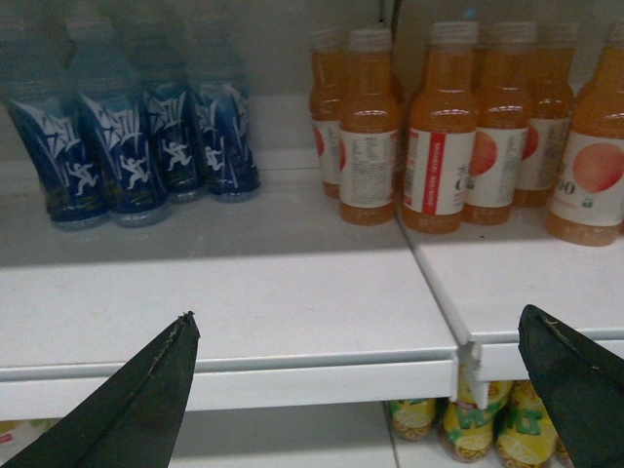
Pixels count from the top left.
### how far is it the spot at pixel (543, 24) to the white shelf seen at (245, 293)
About 16.1 inches.

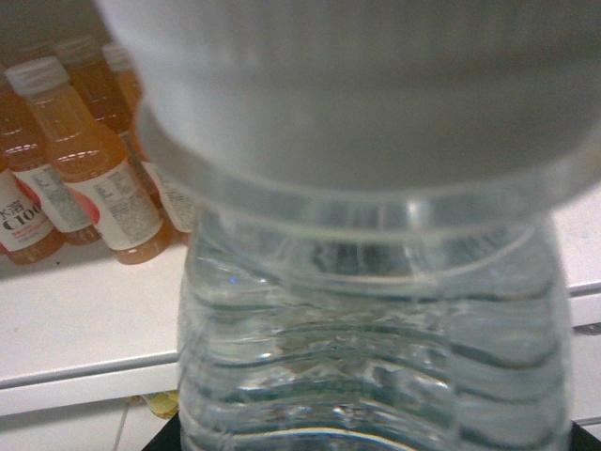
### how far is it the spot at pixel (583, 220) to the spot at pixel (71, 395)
About 18.6 inches.

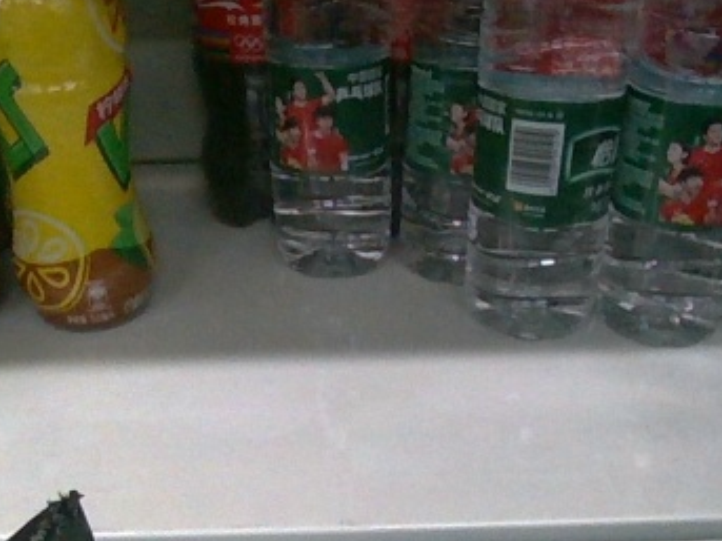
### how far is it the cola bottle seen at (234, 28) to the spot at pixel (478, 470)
About 10.9 inches.

